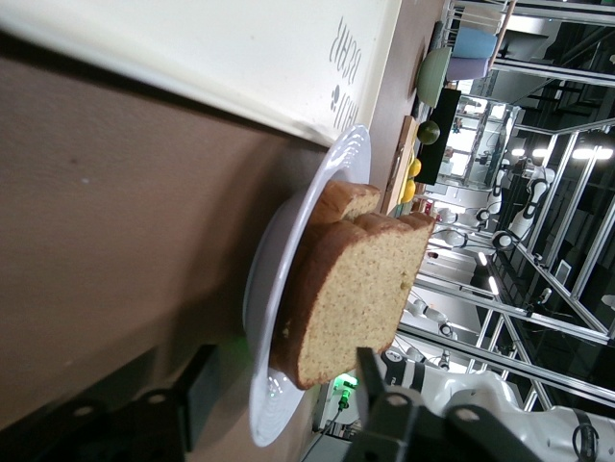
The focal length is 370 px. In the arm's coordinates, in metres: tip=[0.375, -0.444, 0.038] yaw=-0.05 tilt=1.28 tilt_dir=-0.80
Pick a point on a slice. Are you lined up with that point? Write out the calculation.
Slice: at (349, 289)
Going straight down, the gripper lands at: (259, 365)
Gap right in the image ≈ 0.068 m
Gap up in the image ≈ -0.020 m (measured in the arm's xy plane; from this camera angle, the point appears above the landing spot)
Image right, in the arm's axes = (cos(yaw), sin(yaw)) = (cos(-0.05), sin(-0.05)) = (0.999, -0.050)
Image up, in the arm's axes = (-sin(yaw), cos(yaw)) = (0.050, 0.999)
Move = gap right · image right + gap up · image up = 0.068 · (0.999, -0.050) + (-0.020) · (0.050, 0.999) = (0.067, -0.023) m
New position = tip + move = (0.375, -0.444) + (0.067, -0.023) = (0.442, -0.467) m
Length of the move = √(0.067² + (-0.023)²) = 0.071 m
Lined up (within 0.02 m)? 0.071 ≥ 0.02, so no
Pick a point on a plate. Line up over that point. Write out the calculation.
Plate: at (274, 395)
Going straight down, the gripper lands at: (259, 365)
Gap right in the image ≈ 0.015 m
Gap up in the image ≈ -0.080 m
Image right, in the arm's axes = (cos(yaw), sin(yaw)) = (cos(-0.05), sin(-0.05)) = (0.999, -0.050)
Image up, in the arm's axes = (-sin(yaw), cos(yaw)) = (0.050, 0.999)
Move = gap right · image right + gap up · image up = 0.015 · (0.999, -0.050) + (-0.080) · (0.050, 0.999) = (0.011, -0.081) m
New position = tip + move = (0.375, -0.444) + (0.011, -0.081) = (0.386, -0.525) m
Length of the move = √(0.011² + (-0.081)²) = 0.082 m
Lined up to begin with (within 0.02 m)? 0.082 ≥ 0.02, so no
